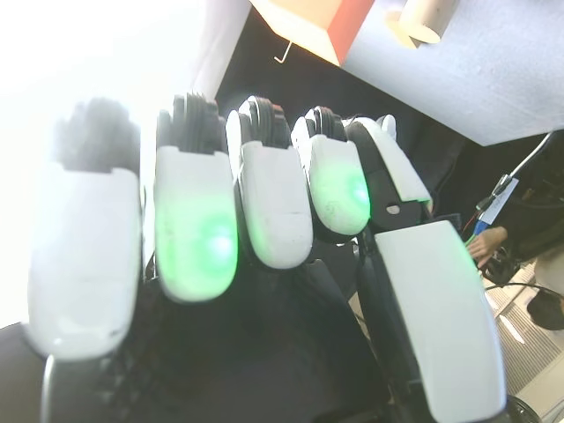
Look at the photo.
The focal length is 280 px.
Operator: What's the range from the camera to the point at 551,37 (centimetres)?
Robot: About 23.5 centimetres.
